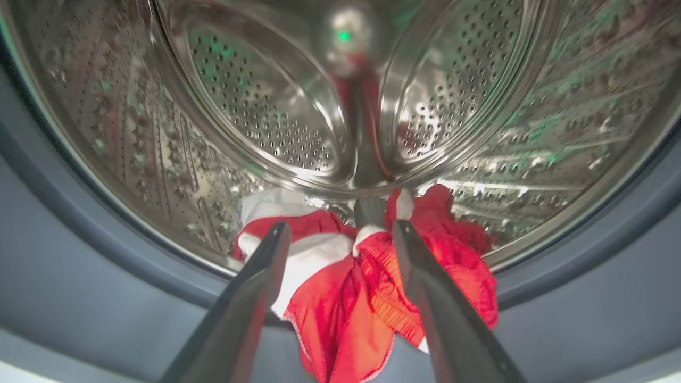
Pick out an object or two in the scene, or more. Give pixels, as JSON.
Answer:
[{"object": "grey rubber ring", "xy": [80, 276]}, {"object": "steel drum", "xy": [256, 106]}]

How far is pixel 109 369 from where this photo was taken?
12.2 centimetres

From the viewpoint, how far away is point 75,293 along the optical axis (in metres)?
0.129

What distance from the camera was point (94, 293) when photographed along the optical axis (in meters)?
0.137

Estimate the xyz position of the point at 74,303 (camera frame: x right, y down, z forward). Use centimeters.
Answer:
(-13.8, 5.0, 12.6)

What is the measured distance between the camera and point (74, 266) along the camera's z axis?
0.441ft

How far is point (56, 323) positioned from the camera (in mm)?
115

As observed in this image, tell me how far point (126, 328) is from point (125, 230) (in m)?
0.068

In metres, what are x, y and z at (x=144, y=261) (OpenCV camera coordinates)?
(-0.135, 0.037, 0.172)

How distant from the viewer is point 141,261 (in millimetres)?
171

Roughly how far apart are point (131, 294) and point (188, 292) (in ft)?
0.107

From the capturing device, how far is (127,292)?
0.499 ft

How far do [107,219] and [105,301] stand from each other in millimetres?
57

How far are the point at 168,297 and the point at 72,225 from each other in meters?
0.070

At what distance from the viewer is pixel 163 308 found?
160 mm
